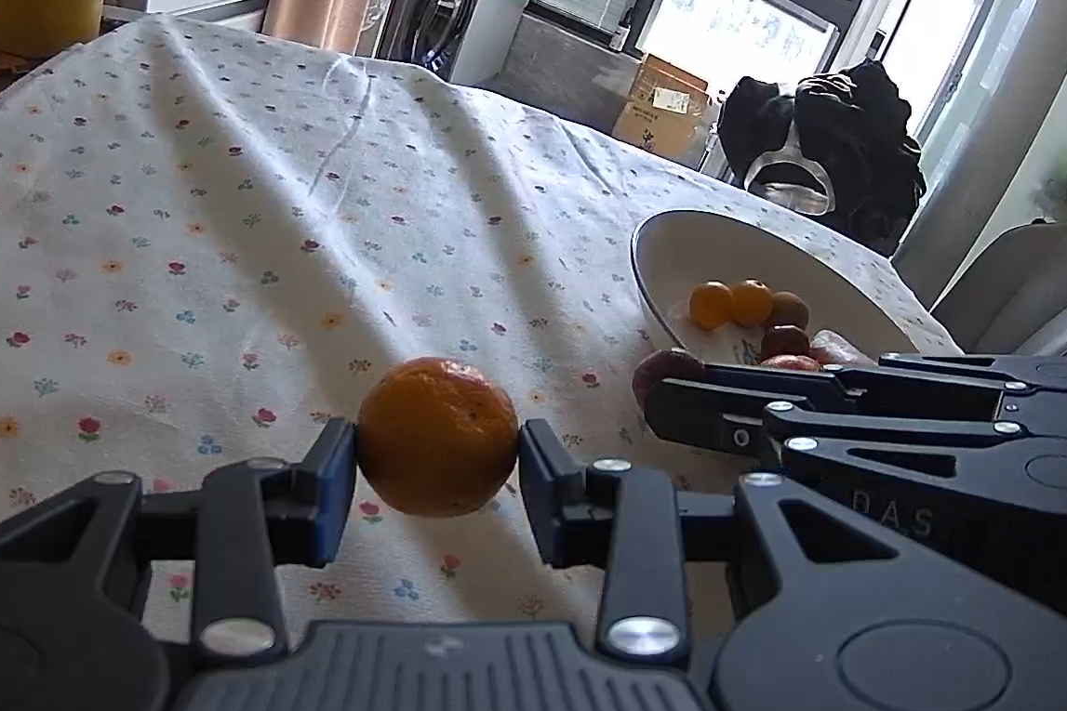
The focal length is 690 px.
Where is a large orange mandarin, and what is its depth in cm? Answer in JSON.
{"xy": [435, 432], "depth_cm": 14.4}
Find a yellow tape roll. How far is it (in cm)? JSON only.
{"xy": [47, 0], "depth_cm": 35.9}
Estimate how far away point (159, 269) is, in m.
0.25
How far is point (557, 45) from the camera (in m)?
2.74
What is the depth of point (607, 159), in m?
0.51
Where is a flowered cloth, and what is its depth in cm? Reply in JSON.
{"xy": [171, 256], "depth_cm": 26.2}
